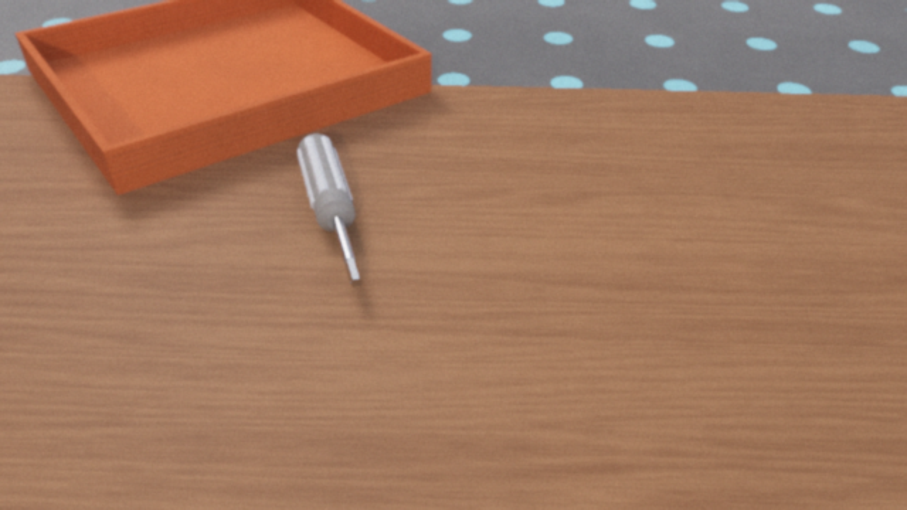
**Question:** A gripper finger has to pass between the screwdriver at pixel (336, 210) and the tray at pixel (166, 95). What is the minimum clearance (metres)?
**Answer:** Approx. 0.020 m.

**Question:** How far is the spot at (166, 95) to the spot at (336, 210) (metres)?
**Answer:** Approx. 0.127 m.

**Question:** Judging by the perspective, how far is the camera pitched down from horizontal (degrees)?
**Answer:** Approx. 39 degrees.

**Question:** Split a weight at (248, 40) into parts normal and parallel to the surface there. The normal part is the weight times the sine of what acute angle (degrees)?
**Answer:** Approx. 90 degrees.

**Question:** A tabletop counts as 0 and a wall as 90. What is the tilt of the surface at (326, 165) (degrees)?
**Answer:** Approx. 9 degrees.

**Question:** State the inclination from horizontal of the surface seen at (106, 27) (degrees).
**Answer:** Approx. 90 degrees.

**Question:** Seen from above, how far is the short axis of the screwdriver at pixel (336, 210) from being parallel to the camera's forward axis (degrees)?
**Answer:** Approx. 73 degrees.

